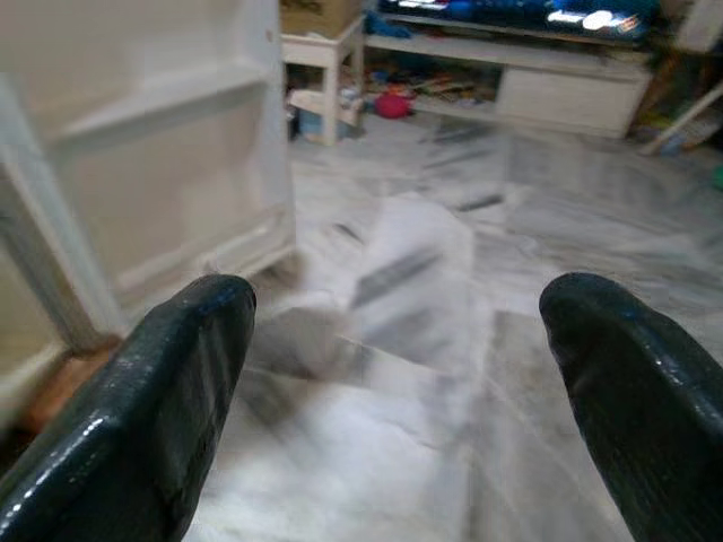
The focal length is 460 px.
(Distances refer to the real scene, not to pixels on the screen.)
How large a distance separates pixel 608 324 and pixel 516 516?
0.90 metres

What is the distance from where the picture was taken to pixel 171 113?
0.65 m

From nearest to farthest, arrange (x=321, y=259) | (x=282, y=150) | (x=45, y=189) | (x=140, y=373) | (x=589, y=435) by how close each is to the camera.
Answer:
1. (x=140, y=373)
2. (x=589, y=435)
3. (x=45, y=189)
4. (x=282, y=150)
5. (x=321, y=259)

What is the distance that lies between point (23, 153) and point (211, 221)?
12.78 inches

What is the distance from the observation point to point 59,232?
0.60 meters

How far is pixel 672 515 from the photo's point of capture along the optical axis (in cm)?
6.6

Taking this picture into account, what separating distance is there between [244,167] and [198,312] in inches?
31.23

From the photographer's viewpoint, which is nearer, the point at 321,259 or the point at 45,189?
the point at 45,189

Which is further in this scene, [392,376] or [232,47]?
[392,376]

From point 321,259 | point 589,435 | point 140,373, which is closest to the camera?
point 140,373

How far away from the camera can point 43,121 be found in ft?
1.71

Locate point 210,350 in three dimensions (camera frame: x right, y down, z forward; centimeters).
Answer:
(-2.5, 1.4, 7.7)

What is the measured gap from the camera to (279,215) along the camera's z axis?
895mm

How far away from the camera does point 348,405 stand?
0.96 metres

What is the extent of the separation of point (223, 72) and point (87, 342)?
49.1 cm

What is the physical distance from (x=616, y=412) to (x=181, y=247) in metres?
0.78

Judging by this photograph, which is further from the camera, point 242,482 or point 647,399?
point 242,482

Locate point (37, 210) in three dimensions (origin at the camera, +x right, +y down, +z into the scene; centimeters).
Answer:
(-40.5, -7.0, 57.5)

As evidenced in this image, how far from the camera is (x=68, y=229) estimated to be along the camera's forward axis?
1.949 ft

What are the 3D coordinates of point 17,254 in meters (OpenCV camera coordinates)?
(-0.453, -0.016, 0.605)

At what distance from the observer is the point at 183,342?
6.8cm

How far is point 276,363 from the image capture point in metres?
1.04

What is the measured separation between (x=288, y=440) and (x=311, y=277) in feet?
1.54
